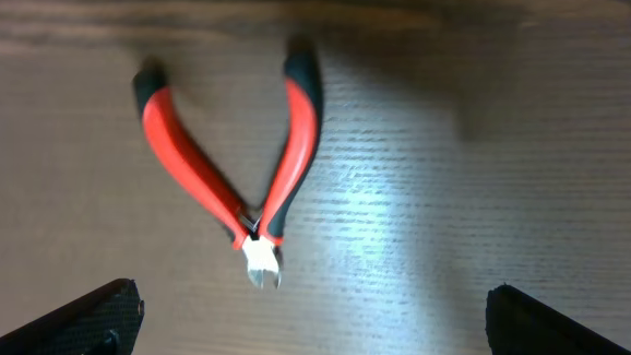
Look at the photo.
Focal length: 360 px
Q: What's the 3D distance the spot at pixel x=609, y=57 to the spot at pixel x=554, y=282?
A: about 0.101 meters
Q: What depth would a depth sensor at the camera report for the spot at pixel x=554, y=282?
A: about 0.165 meters
Q: If you measured straight from the spot at pixel x=272, y=67 to the spot at pixel x=260, y=307 with a ruler, what would you get?
A: about 0.128 meters
Q: If I'm looking through this camera, how far away is the spot at pixel x=609, y=57?
A: about 0.122 meters
Q: Say the depth of the spot at pixel x=431, y=99.
A: about 0.135 meters
